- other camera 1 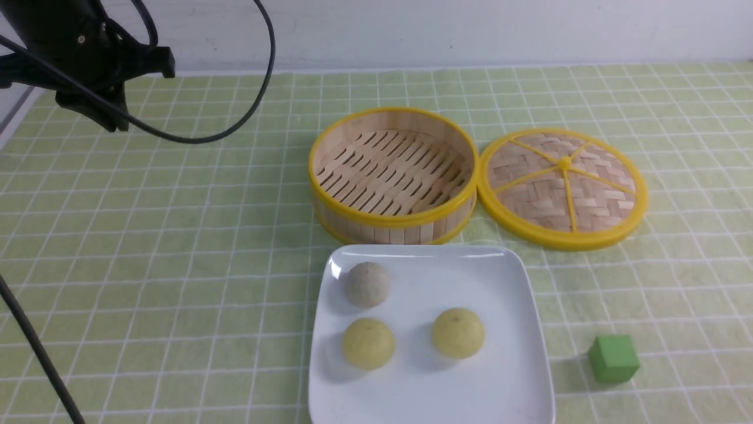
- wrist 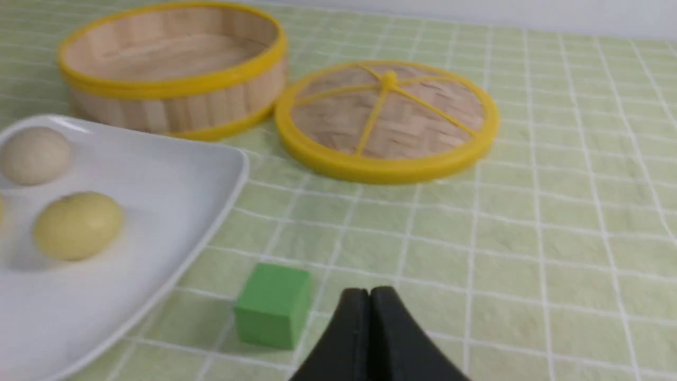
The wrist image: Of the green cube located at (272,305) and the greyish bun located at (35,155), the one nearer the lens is the green cube.
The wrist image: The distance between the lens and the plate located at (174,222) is 14.3 inches.
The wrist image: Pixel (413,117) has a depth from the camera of 17.4 inches.
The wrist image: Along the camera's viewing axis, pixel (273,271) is 11.3 inches out.
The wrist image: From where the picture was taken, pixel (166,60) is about 21.4 inches away.
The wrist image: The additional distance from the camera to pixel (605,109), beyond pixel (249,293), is 9.5 inches.
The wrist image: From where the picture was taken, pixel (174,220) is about 14.4 inches away.
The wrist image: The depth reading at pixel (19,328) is 11.3 inches.
